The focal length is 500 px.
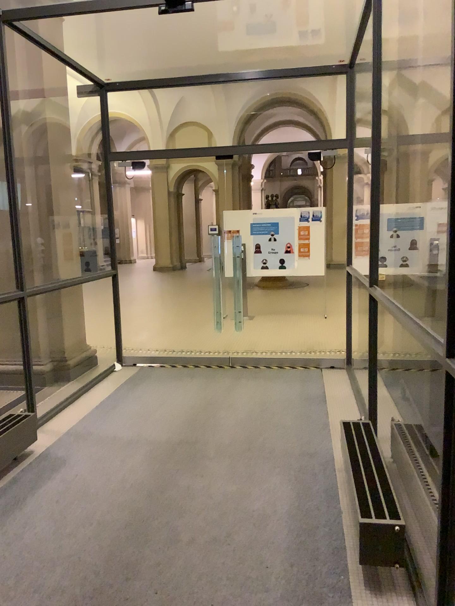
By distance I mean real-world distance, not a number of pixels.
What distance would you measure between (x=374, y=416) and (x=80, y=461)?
2002 mm

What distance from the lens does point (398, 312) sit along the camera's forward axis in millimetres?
2350

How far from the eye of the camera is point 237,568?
2363mm

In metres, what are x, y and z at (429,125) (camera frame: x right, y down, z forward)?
(1.83, -1.54, 4.54)

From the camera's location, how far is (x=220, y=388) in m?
4.94

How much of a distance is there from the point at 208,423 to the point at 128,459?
82 cm

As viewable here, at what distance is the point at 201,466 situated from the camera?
338 cm

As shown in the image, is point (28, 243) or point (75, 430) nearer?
point (75, 430)

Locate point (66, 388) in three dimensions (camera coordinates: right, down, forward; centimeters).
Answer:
(-156, 90, 491)

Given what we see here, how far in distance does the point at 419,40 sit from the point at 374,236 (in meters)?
2.17

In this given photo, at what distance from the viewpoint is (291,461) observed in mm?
3404

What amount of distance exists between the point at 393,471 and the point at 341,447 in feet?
1.12

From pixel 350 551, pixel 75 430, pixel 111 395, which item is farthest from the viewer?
pixel 111 395

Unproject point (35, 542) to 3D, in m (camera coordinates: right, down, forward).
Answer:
(-0.99, 1.27, 2.60)

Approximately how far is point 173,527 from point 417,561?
1.23 metres

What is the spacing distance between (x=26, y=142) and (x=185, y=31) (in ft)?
5.35

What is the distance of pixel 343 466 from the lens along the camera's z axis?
2791mm

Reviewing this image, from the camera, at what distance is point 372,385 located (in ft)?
9.60

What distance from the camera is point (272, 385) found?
4.96 m

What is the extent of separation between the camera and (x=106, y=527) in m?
2.70

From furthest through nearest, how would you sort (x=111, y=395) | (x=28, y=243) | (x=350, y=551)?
(x=111, y=395) > (x=28, y=243) > (x=350, y=551)

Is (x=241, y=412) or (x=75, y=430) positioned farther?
(x=241, y=412)

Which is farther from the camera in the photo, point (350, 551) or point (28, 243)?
point (28, 243)
